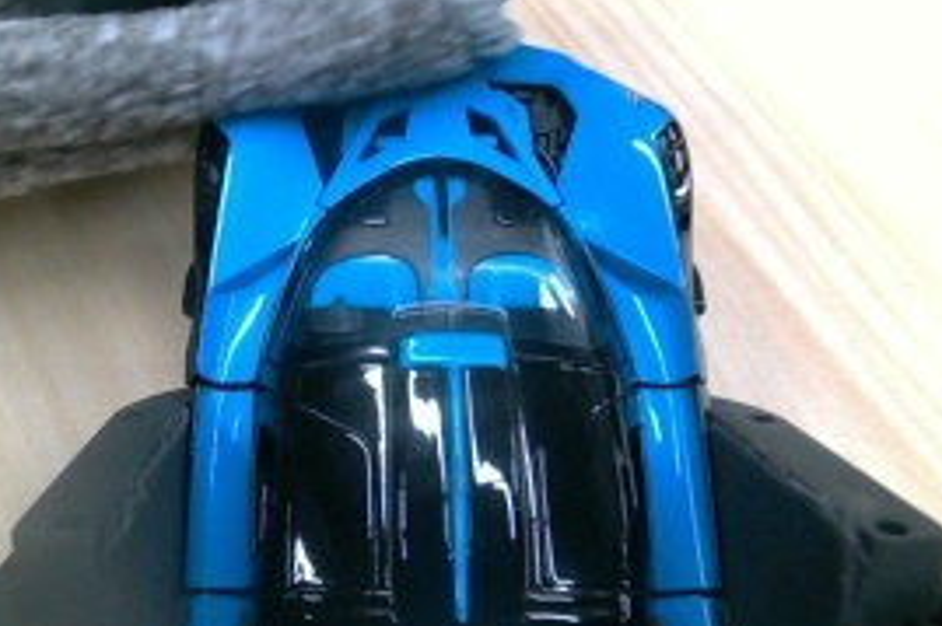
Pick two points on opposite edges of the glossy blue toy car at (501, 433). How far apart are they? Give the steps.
Physical span ≈ 5.4 cm
Edge pixels: (193, 437), (700, 431)
Apparent span = √((700 - 193)² + (437 - 431)²) = 507 px
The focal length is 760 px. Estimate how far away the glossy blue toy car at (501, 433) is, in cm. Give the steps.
Depth = focal length · physical span / apparent span = 760 · 5.4 / 507 = 8.1 cm
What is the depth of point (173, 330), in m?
0.159
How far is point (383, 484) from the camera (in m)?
0.076
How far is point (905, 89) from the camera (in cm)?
17.3
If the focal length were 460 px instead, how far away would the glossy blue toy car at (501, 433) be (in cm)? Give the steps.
Depth = focal length · physical span / apparent span = 460 · 5.4 / 507 = 4.9 cm
